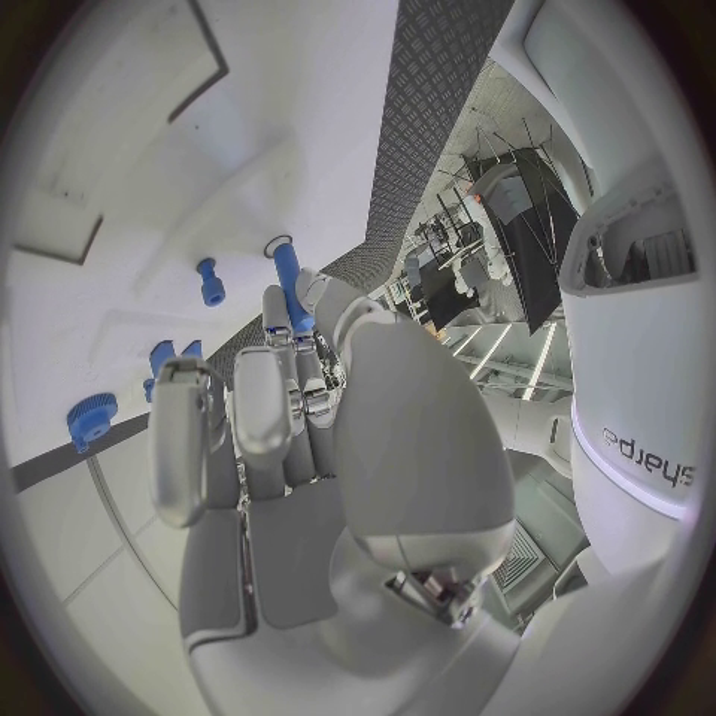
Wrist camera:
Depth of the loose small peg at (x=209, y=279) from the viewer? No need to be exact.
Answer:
9 cm
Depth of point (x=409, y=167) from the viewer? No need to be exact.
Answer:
14 cm
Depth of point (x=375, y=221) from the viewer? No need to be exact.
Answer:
20 cm
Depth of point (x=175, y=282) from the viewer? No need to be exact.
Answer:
9 cm
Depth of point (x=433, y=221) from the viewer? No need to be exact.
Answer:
203 cm
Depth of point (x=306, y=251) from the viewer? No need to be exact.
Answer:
16 cm
